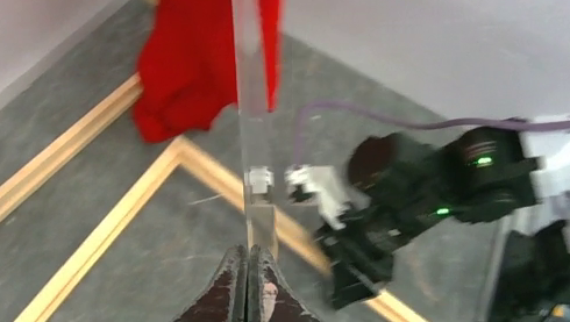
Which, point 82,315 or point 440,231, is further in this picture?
point 440,231

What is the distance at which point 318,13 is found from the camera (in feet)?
2.967

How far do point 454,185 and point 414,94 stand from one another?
0.468 metres

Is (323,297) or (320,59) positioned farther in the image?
(320,59)

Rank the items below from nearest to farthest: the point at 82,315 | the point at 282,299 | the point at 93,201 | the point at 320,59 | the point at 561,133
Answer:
the point at 282,299
the point at 561,133
the point at 82,315
the point at 93,201
the point at 320,59

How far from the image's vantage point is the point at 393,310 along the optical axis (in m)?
0.645

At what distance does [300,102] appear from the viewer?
0.827 metres

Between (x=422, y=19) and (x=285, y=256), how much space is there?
0.452m

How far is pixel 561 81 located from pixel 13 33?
2.664ft

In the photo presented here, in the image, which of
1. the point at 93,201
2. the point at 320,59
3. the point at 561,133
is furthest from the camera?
the point at 320,59

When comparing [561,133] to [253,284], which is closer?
[253,284]

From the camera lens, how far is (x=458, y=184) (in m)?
0.491

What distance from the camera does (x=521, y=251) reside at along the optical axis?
2.439 ft

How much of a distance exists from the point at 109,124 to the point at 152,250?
20.2 centimetres

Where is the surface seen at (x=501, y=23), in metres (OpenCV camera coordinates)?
(0.326, -0.206, 0.792)

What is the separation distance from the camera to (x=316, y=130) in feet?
2.628

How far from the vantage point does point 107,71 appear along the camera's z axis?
29.81 inches

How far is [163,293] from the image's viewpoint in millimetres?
584

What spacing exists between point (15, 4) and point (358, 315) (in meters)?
0.603

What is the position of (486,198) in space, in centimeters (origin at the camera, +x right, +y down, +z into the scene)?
(18.7, 3.6, 47.8)

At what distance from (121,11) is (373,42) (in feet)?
1.421

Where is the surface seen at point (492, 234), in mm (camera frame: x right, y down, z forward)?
(313, 113, 776)

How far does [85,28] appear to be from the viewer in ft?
2.605
